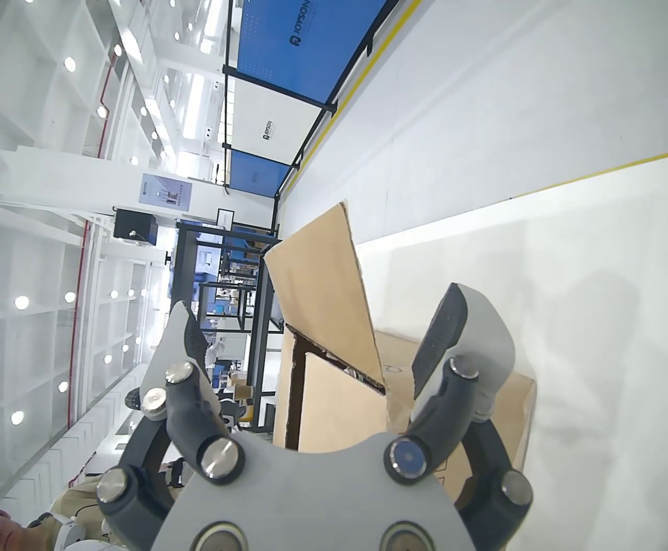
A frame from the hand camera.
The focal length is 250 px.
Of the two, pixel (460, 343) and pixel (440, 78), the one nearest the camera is pixel (460, 343).
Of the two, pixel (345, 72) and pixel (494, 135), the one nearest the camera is pixel (494, 135).
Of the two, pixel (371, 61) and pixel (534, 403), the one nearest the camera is pixel (534, 403).
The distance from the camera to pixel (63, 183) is 3.06 m.
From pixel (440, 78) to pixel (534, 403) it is 1.62 m.
